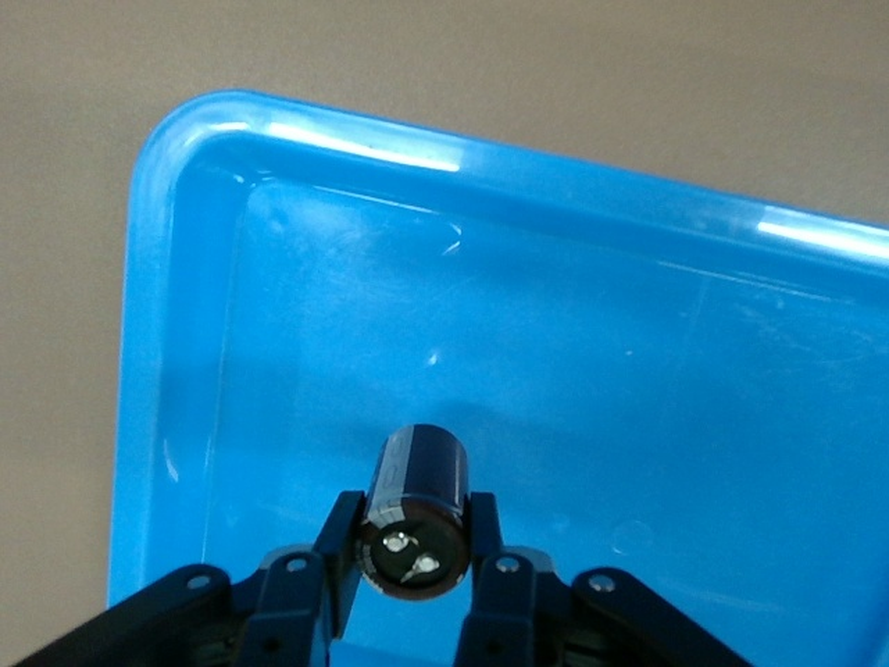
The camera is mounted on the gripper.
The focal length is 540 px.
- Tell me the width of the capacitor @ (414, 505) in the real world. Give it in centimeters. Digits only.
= 2.6
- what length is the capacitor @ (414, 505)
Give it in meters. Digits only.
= 0.051
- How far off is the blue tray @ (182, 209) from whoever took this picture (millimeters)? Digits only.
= 169
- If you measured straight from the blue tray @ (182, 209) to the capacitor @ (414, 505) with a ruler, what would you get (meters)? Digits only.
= 0.117
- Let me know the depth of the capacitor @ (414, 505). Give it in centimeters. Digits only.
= 13.2
